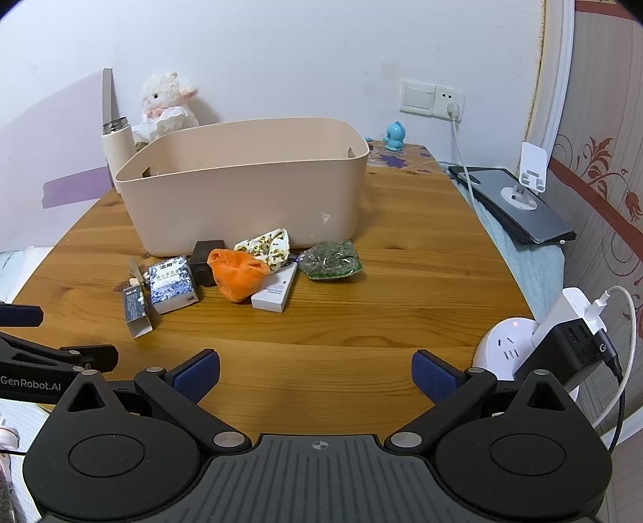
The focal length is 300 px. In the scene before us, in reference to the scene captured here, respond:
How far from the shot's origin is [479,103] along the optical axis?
0.611 metres

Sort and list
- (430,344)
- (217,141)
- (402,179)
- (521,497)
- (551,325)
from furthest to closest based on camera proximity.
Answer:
(402,179) > (217,141) > (430,344) > (551,325) > (521,497)

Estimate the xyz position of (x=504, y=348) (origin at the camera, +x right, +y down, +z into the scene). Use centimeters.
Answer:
(16.0, 5.7, 22.2)

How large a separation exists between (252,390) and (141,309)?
138 mm

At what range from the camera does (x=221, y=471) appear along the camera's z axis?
46 millimetres

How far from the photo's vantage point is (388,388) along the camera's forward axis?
23.4 centimetres

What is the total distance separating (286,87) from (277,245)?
0.547 meters

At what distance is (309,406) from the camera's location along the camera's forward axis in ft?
0.728

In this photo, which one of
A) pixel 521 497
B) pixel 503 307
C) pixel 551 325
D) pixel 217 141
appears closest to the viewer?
pixel 521 497

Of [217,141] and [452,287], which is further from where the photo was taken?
[217,141]

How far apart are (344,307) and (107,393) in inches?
9.76

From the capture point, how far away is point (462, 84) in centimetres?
58.4

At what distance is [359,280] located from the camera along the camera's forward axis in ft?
1.070

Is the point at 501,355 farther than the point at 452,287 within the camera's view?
No

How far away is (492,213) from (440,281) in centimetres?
37.8

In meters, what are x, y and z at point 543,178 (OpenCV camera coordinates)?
(0.490, -0.228, 0.495)

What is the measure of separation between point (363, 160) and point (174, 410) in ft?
0.936

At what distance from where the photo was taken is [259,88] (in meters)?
0.625

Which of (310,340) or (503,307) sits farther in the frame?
(503,307)

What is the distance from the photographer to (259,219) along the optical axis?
313mm

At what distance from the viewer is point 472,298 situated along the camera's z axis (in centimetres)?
30.8

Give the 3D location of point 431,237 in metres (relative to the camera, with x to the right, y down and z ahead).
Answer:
(0.153, -0.063, 0.392)

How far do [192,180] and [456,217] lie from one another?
38.4 centimetres
